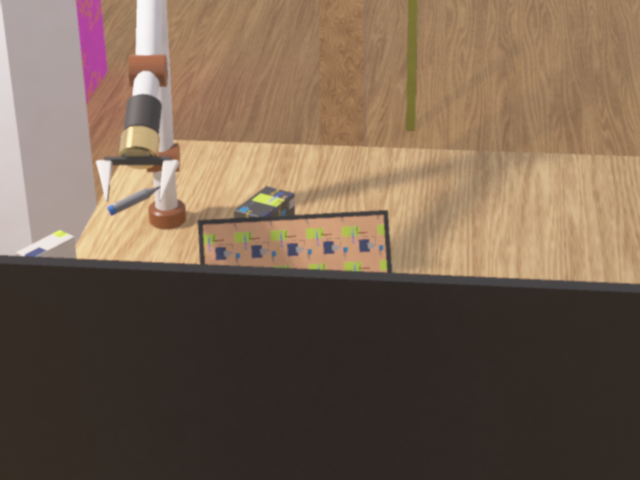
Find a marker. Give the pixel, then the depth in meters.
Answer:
(131, 200), 2.267 meters

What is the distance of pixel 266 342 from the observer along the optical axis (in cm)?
171.1

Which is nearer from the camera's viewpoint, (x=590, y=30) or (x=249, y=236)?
(x=249, y=236)

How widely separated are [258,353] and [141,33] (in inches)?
35.39

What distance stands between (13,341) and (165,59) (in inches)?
31.41

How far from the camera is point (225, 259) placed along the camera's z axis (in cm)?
239.4

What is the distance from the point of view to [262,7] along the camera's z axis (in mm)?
6303

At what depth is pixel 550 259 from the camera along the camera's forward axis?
2618mm

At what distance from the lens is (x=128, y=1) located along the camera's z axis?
6398mm

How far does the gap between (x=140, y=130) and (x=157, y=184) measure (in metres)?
0.408

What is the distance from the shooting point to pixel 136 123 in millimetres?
2322

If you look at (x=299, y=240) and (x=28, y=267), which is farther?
(x=299, y=240)

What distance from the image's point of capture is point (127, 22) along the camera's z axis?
6.160m

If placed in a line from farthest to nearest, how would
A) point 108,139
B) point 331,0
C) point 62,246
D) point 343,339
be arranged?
1. point 108,139
2. point 331,0
3. point 62,246
4. point 343,339

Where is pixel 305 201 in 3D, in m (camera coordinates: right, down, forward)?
(-0.029, -0.077, 2.836)

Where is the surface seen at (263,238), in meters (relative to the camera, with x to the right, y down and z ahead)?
(-0.096, -0.003, 2.402)

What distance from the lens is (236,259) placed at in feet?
7.857

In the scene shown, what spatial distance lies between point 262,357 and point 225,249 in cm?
69.1
